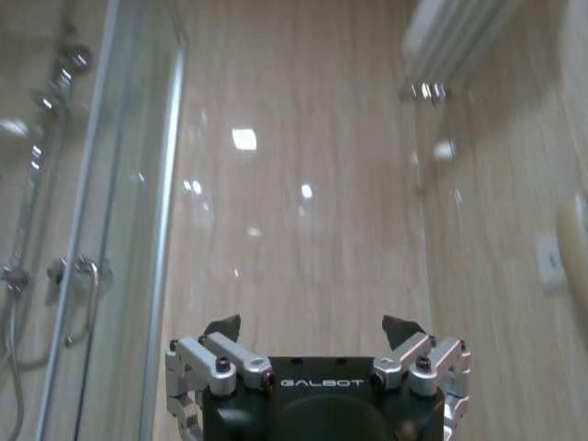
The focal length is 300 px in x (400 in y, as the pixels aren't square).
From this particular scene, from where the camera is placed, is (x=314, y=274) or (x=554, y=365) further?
(x=314, y=274)

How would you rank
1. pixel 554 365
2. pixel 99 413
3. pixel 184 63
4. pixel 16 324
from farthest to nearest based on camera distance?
pixel 184 63 > pixel 16 324 > pixel 99 413 > pixel 554 365

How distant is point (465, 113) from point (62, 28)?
1641 millimetres

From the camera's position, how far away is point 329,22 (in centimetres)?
144.7

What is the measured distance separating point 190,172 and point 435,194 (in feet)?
3.264

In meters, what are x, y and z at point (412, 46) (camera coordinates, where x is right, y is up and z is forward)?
(0.345, 0.401, 0.891)

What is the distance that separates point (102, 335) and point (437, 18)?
1051mm

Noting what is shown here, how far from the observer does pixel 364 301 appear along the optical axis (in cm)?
118.6

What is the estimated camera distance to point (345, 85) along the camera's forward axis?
1384mm

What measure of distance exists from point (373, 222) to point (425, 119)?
1.347ft

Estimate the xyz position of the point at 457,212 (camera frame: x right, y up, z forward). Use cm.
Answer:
(56.7, 3.1, 105.1)

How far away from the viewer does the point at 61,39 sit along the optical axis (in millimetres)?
1250

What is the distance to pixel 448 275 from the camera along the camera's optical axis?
1.087 m

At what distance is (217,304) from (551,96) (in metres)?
1.103

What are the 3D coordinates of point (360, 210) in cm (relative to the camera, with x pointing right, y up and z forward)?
(26.6, 4.4, 126.4)

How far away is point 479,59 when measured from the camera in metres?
0.941

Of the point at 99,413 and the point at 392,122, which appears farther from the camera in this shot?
the point at 392,122

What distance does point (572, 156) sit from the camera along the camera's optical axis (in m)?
0.664

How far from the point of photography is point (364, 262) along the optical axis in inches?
48.03

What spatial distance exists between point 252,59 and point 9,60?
39.05 inches

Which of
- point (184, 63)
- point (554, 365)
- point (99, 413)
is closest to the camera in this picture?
point (554, 365)

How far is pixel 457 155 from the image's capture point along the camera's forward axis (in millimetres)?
1070
